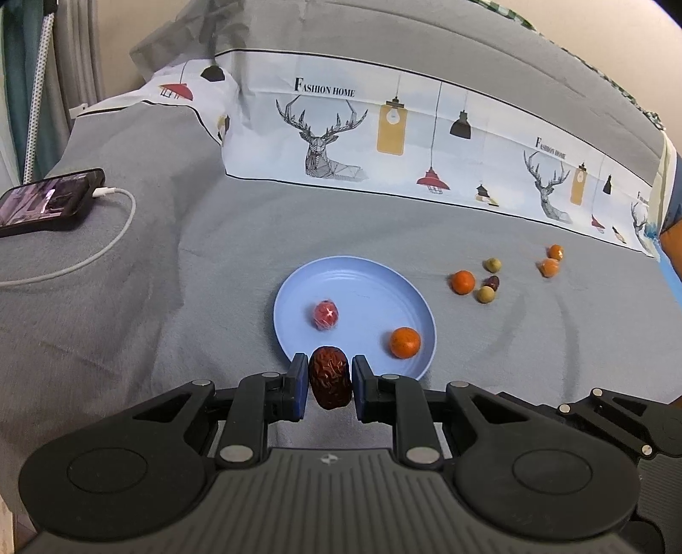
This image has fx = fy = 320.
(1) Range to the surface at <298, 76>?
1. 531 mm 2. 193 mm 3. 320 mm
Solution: 1
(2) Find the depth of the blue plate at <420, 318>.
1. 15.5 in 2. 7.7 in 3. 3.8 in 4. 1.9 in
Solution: 1
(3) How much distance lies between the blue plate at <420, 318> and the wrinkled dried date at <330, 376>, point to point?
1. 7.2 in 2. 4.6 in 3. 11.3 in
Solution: 3
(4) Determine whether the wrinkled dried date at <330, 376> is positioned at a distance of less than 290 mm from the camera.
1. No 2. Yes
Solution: 2
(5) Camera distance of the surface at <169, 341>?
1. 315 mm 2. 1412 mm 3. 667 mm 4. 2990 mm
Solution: 1
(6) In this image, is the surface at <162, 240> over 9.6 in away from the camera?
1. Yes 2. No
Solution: 1
